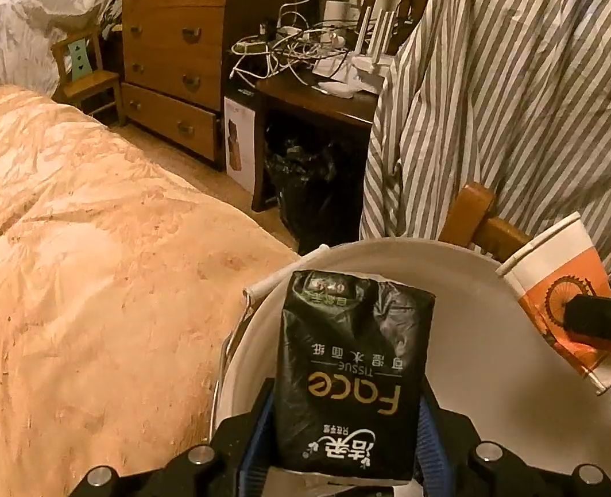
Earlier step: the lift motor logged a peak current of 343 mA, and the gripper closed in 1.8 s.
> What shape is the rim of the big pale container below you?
Round, like a circle
> farther from camera: the bed at (55, 279) or the black tissue pack at (352, 371)?
The bed.
> camera to the spot at (220, 39) distance pls
37.6in.
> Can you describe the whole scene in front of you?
You are in a bedroom, with a black tissue pack at your gripper above a pale bucket-like bin, and a crumpled paper cup at the bin's edge. A bed with a peach-orange cover is on the left, and a striped curtain hangs on the right. Behind them are a wooden chest of drawers, a small chair and a dark table covered with tangled cables.
> distance from camera to the spot at (317, 288)?
4.2in.
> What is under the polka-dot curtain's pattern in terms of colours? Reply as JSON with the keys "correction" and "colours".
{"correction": "The curtain is striped, not polka-dot", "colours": ["grey", "white"]}
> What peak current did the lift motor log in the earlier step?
343 mA
> How far away from the viewer does the spot at (286, 328) sit?
4.1in.
